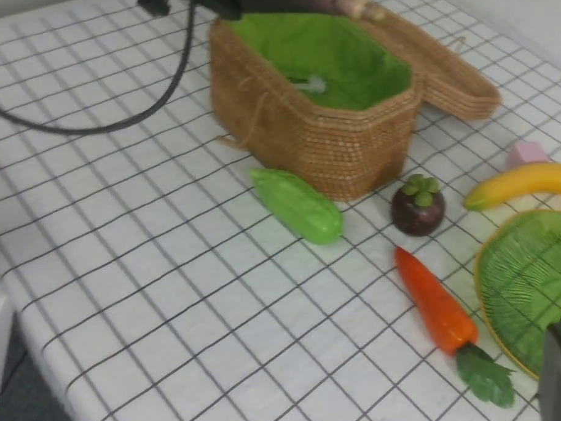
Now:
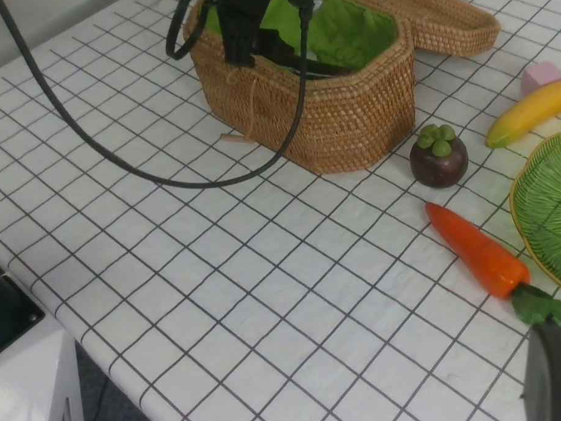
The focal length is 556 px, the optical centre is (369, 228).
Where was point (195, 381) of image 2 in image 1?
[129, 378]
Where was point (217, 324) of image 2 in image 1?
[165, 324]
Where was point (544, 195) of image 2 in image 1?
[505, 264]
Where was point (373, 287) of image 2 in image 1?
[328, 318]
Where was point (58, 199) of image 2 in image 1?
[35, 161]
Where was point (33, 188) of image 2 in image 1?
[13, 144]
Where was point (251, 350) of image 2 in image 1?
[192, 357]
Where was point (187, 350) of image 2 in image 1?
[128, 344]
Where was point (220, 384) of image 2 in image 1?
[154, 386]
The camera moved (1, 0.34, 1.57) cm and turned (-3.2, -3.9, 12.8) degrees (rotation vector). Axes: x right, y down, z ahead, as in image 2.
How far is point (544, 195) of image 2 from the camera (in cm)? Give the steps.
Match in image 1: (505, 264)
Lens distortion: small
Without the rotation = (505, 264) rotated by (3.2, 3.9, -12.8) degrees = (547, 198)
Parallax in x = 547 − 544 = 3 px, too small to triangulate
Depth ≈ 59.2 cm
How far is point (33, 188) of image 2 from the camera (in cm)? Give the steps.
Match in image 1: (13, 144)
Lens distortion: small
Without the rotation = (13, 144) rotated by (3.2, 3.9, -12.8) degrees = (49, 191)
Parallax in x = 49 − 33 = 16 px
Pixels from centre = 49 − 369 = -320 px
Depth = (focal length × move right − pixels from centre × move ahead) ÷ parallax = (556 × 1 − (-320) × 1.57) ÷ 16 = (556 − (-502.4)) ÷ 16 = 1058.4 ÷ 16 = 66.2 cm
